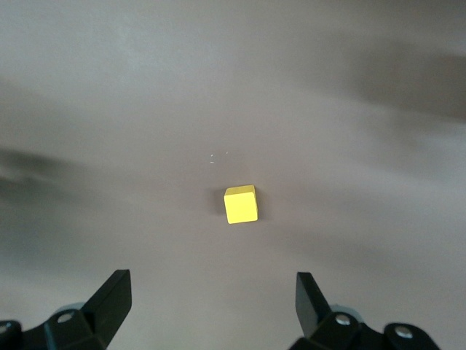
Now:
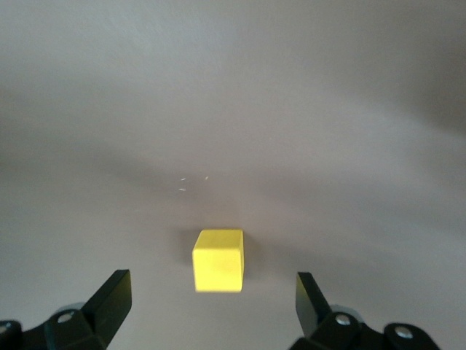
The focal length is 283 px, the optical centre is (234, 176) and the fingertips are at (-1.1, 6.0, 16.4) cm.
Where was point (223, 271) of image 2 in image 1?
[244, 208]
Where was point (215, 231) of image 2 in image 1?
[237, 187]
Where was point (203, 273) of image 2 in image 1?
[231, 210]
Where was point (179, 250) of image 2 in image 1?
[213, 204]
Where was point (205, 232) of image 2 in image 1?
[230, 188]
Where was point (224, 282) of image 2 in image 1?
[246, 216]
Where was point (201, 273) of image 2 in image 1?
[230, 210]
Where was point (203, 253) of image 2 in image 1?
[230, 197]
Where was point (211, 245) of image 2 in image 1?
[235, 192]
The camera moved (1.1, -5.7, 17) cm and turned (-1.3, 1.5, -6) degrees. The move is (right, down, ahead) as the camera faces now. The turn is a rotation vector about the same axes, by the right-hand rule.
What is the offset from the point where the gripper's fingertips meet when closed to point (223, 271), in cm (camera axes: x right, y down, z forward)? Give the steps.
Match in image 1: (244, 208)
Lens distortion: small
Without the rotation = (244, 208) rotated by (1.3, -1.5, 6) degrees = (234, 202)
Disparity in y = 202 - 271 = -69 px
Pixels from centre = 202 - 176 = 26 px
Depth = (focal length * move down - pixels from centre * move ahead) / disparity = (283 * (-5.7) - 26 * 17) / (-69) = (-1613.1 - 442) / (-69) = -2055.1 / (-69) = 29.8 cm
Right of the camera = (x - centre x) * depth / focal length = (223 - 234) * 29.8 / 283 = -1.2 cm
Down from the camera = (y - centre y) * depth / focal length = (271 - 176) * 29.8 / 283 = 10.0 cm
Offset = (right, down, depth) - fingertips = (-1.2, 10.0, 29.8) - (-1.1, 6.0, 16.4) = (-0.1, 4.0, 13.4) cm
Between the fingers? no
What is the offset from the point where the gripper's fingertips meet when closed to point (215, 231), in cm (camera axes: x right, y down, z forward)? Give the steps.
Match in image 1: (237, 187)
Lens distortion: small
Without the rotation = (237, 187) rotated by (1.3, -1.5, 6) degrees = (229, 180)
Disparity in y = 180 - 231 = -51 px
Pixels from centre = 180 - 176 = 4 px
Depth = (focal length * move down - pixels from centre * move ahead) / disparity = (283 * (-5.7) - 4 * 17) / (-51) = (-1613.1 - 68) / (-51) = -1681.1 / (-51) = 33.0 cm
Right of the camera = (x - centre x) * depth / focal length = (215 - 234) * 33.0 / 283 = -2.2 cm
Down from the camera = (y - centre y) * depth / focal length = (231 - 176) * 33.0 / 283 = 6.4 cm
Offset = (right, down, depth) - fingertips = (-2.2, 6.4, 33.0) - (-1.1, 6.0, 16.4) = (-1.1, 0.4, 16.6) cm
Between the fingers? no
